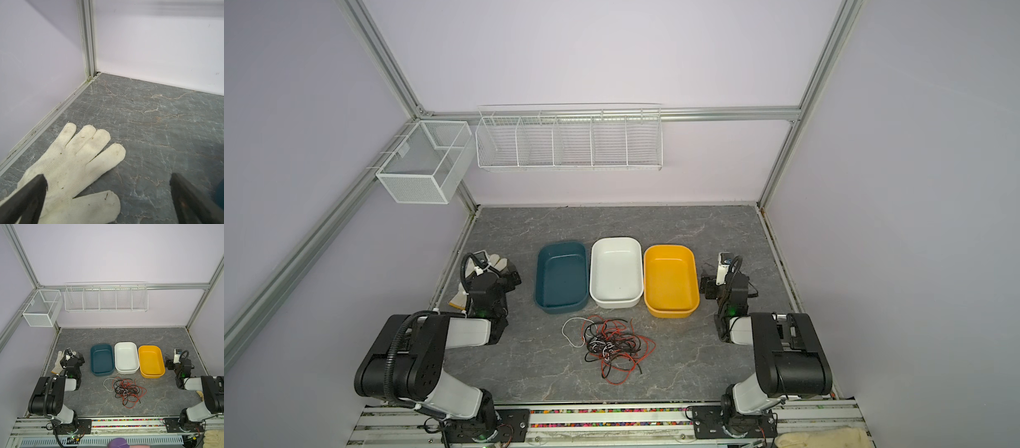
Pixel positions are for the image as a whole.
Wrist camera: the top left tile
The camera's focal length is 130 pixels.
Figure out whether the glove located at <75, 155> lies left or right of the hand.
left

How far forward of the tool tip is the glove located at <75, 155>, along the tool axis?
105 mm

